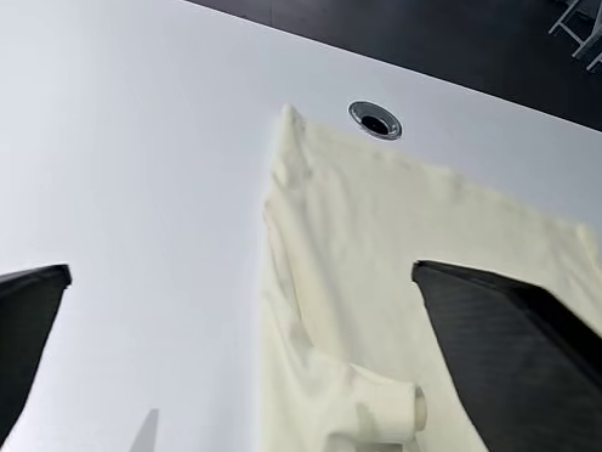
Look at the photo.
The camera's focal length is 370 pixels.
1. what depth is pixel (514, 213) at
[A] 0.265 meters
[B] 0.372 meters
B
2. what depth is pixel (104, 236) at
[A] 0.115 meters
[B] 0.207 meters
B
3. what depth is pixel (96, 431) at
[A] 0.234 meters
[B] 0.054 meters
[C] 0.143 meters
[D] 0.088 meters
C
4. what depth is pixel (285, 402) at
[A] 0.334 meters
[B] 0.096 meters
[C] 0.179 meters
C
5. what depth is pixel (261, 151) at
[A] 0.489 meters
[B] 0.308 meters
B
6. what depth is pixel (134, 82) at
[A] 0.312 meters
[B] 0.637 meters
A
